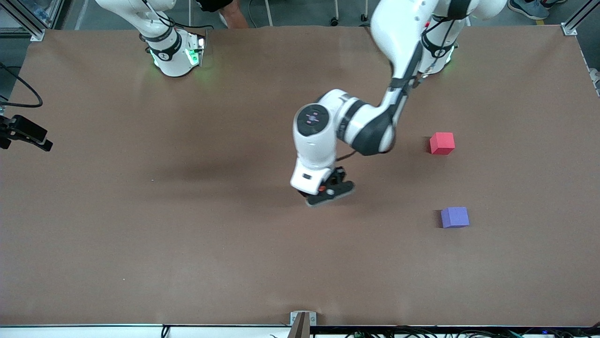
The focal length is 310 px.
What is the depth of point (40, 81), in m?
1.291
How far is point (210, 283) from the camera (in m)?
1.007
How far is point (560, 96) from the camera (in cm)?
123.0
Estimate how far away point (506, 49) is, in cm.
131.7
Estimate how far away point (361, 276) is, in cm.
100.1
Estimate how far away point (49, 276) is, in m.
1.015
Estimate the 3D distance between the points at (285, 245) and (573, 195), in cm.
102.2
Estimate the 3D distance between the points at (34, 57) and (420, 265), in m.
1.761
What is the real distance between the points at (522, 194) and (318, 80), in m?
0.859
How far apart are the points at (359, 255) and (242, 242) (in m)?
0.396
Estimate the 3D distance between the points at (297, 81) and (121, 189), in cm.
78.2
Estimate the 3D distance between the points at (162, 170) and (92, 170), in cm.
26.4
